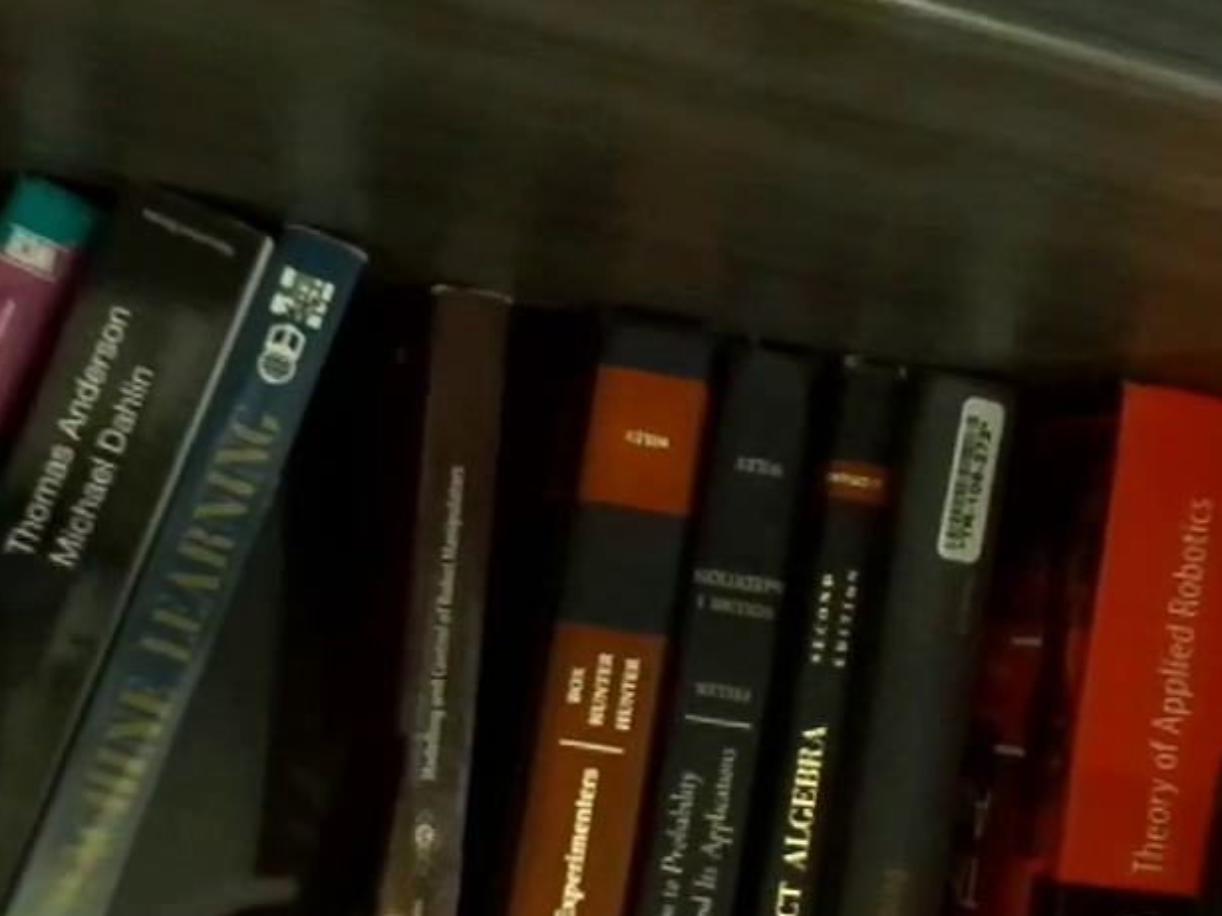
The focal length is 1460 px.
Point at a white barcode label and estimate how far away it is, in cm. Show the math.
Pixel: (980, 422)
Endpoints: (958, 562), (986, 397)
Size in the image = √((986 − 958)² + (562 − 397)²) = 167 px
True size ≈ 4.5 cm
Depth = focal length × true size / size in the image = 1460 × 4.5 / 167 = 39.3 cm
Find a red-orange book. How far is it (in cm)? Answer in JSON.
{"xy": [1121, 656], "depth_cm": 37.6}
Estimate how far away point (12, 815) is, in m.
0.326
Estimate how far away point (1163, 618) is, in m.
0.378
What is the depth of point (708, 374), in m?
0.383
